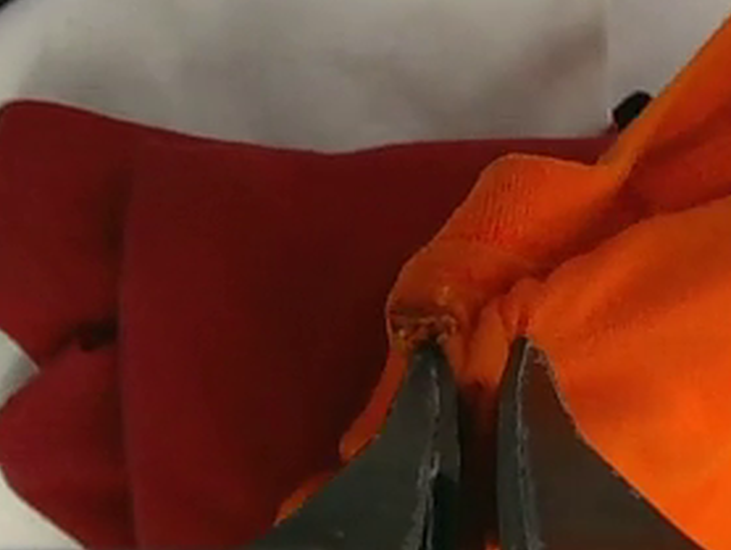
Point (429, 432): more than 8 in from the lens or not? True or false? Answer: false
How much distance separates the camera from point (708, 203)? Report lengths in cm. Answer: About 17.0 cm.
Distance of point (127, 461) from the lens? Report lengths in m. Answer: That's 0.201 m.
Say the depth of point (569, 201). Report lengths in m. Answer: 0.157 m, roughly.
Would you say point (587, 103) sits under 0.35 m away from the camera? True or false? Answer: true
